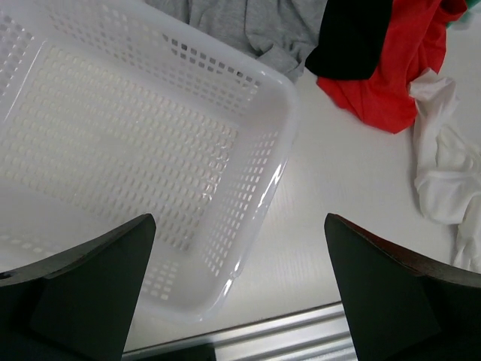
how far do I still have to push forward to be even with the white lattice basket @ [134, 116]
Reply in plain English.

Looking down the gripper's axis, the fingertips are behind the white lattice basket @ [134, 116] by 21.7 centimeters.

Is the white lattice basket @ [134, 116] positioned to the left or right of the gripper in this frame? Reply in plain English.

To center on the white lattice basket @ [134, 116], the arm must translate left.

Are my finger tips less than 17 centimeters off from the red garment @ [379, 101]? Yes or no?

no

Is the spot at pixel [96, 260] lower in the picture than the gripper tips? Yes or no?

Yes.

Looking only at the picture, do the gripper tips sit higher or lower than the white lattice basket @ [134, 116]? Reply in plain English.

In the picture, the gripper tips appear lower than the white lattice basket @ [134, 116].

